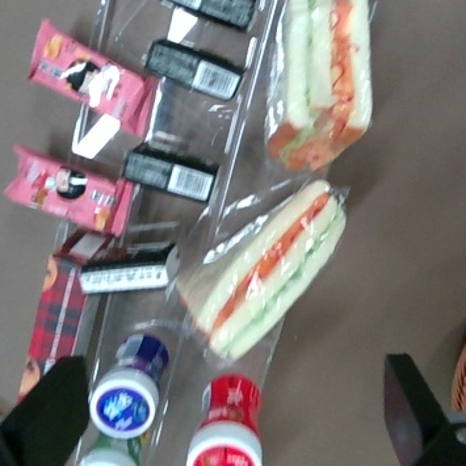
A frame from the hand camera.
Input: Is the pink snack packet at (70,192) positioned to the left or right of the gripper in this frame?
a: right
b: left
Output: b
Input: Robot, how far are your fingertips from the sandwich at (242,293)?
a: 24.3 cm
b: 34.3 cm
c: 17.2 cm
d: 48.5 cm
Output: c
Input: how far till the fingertips are even with the pink snack packet at (70,192)
a: 15.7 cm
b: 33.3 cm
c: 48.4 cm
d: 22.9 cm
Output: b
